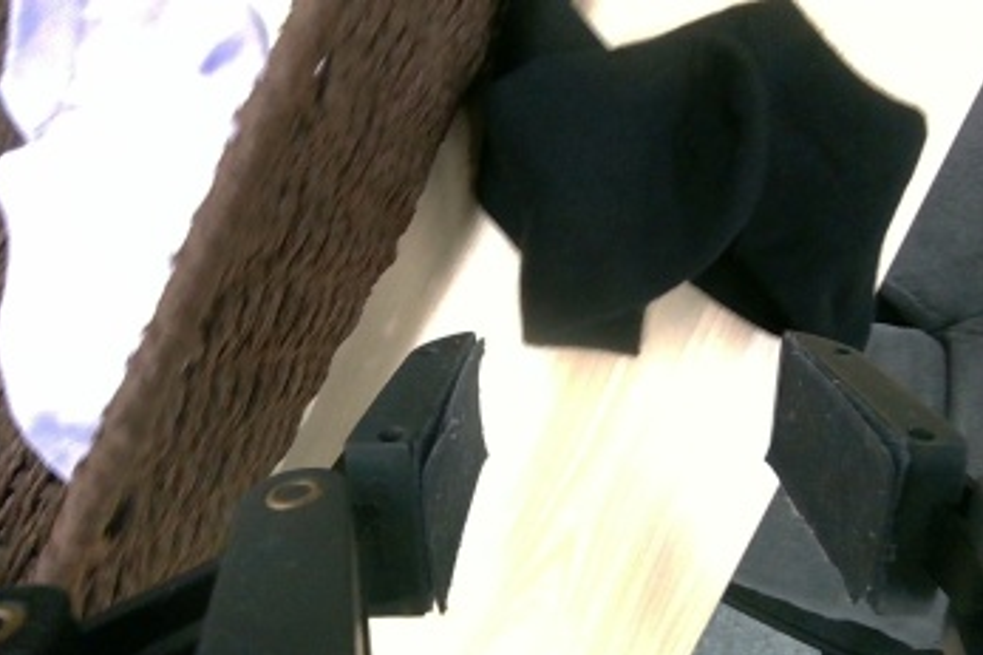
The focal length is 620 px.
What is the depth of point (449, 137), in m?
0.230
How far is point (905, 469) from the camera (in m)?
0.070
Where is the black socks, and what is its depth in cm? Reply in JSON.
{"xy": [692, 182], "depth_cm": 22.1}
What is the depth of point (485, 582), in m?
0.253
